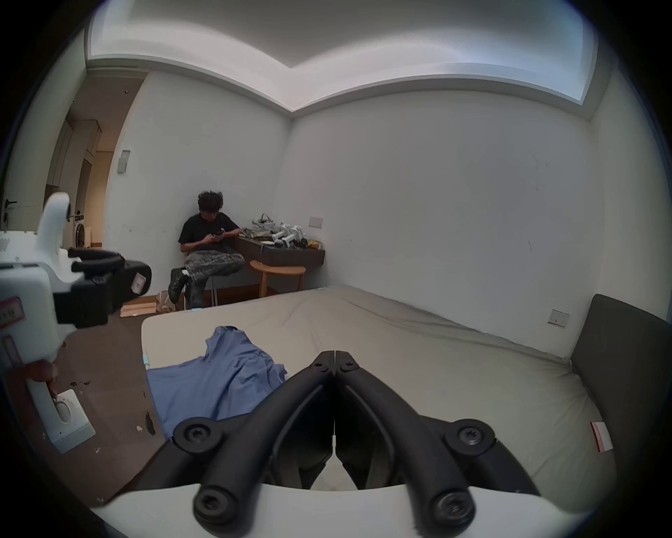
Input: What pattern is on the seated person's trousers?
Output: A mottled, camouflage-like pattern
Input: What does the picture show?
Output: A bedroom seen from behind a black gripper, with a blue garment on the bed and a person sitting at a desk in the corner.
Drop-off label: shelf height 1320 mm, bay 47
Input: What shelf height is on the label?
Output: The label gives a shelf height of 1320 mm.
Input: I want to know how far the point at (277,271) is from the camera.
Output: 135.2 centimeters
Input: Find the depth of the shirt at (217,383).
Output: 43.2 centimeters
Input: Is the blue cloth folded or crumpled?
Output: The blue cloth is crumpled.
